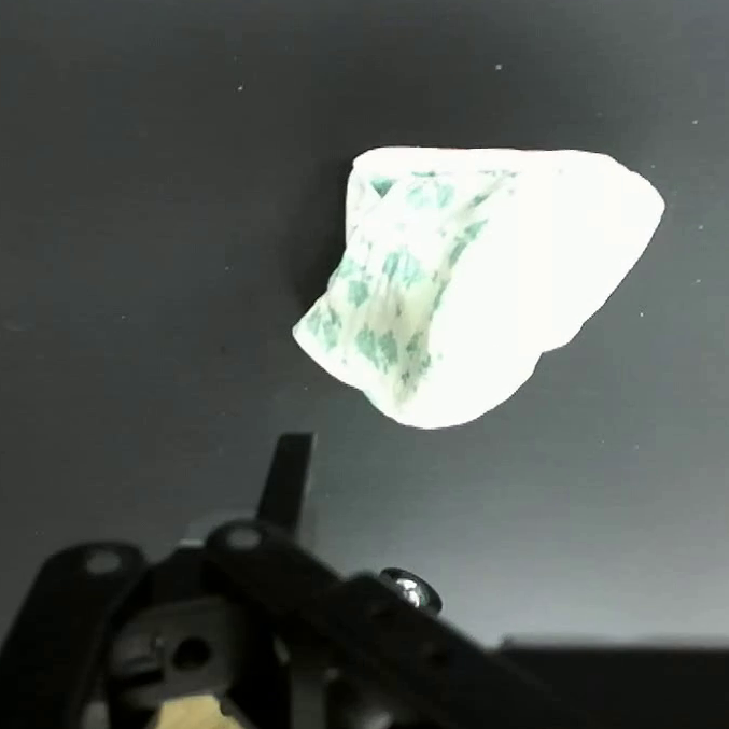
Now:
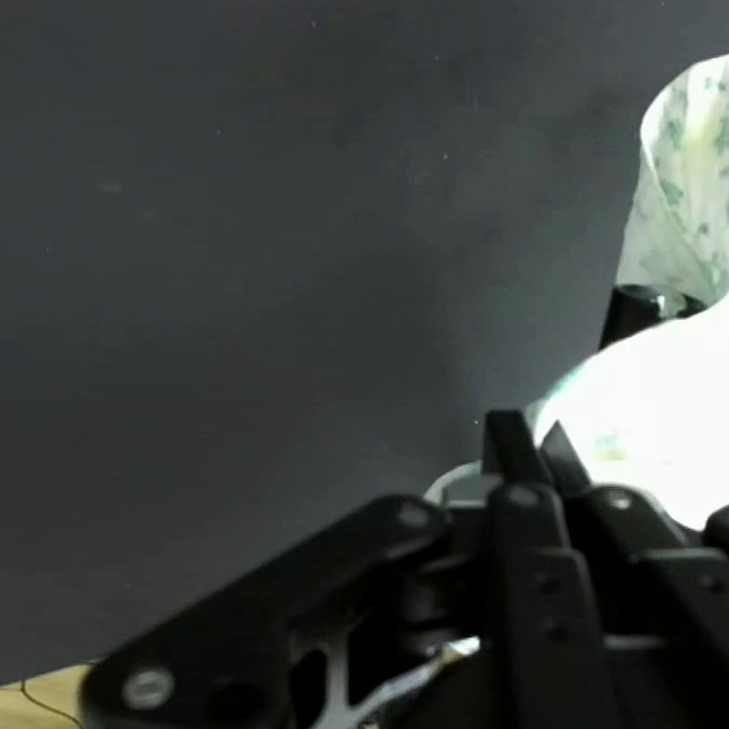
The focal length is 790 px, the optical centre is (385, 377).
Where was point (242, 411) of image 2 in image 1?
[70, 532]
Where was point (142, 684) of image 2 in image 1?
on the gripper
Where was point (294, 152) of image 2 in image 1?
[184, 350]
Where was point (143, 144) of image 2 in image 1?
[56, 308]
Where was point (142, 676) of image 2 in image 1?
on the gripper
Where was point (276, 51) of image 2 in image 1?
[192, 277]
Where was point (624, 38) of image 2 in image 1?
hidden
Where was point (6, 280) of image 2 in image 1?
out of view
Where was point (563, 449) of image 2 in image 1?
on the gripper
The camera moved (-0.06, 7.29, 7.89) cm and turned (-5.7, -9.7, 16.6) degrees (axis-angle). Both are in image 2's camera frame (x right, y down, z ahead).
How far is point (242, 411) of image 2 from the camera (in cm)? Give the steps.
Match in image 1: (70, 532)
Lens distortion: small
With the camera's turn undone = (70, 532) rotated by (5.7, 9.7, -16.6) degrees = (261, 507)
Shift in y = 507 − 411 = 96 px
Pixels from centre = 507 − 377 = 130 px
Depth = (focal length × move down − pixels from centre × move ahead) / shift = (790 × 7.29 − 130 × 7.89) / 96 = (5759.1 − 1025.7) / 96 = 4733.4 / 96 = 49.3 cm
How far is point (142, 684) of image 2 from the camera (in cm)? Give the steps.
Match in image 1: it moves with the camera, so can't triangulate
Depth ≈ 8.5 cm
